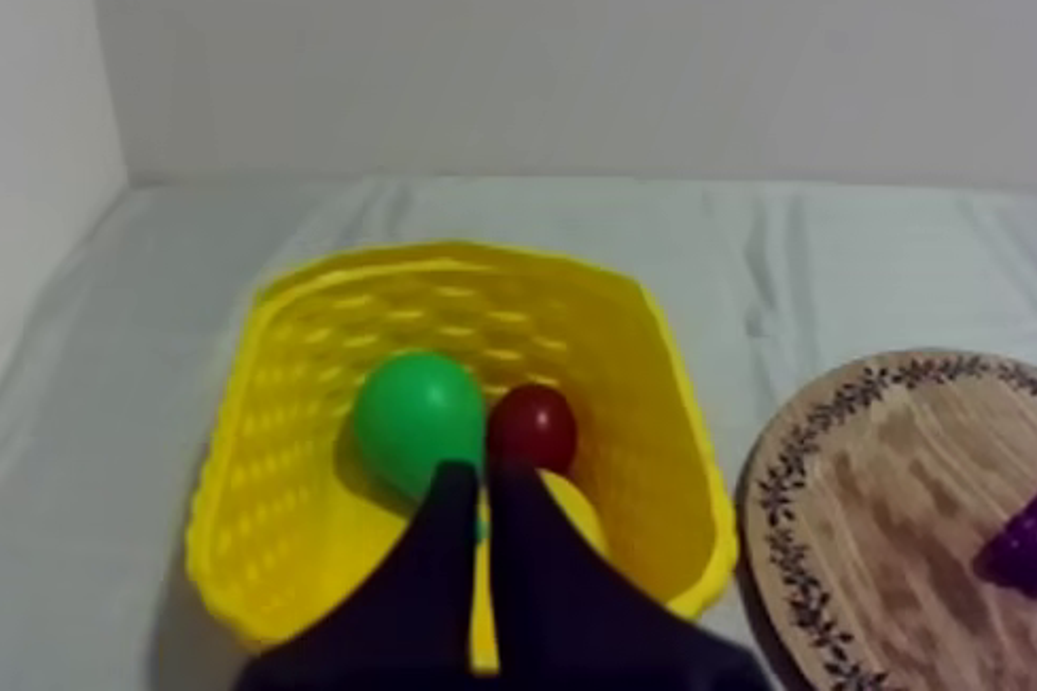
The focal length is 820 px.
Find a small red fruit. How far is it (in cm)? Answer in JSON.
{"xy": [529, 427], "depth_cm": 38.8}
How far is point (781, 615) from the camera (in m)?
0.32
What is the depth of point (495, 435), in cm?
39.0
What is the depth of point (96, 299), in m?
0.56
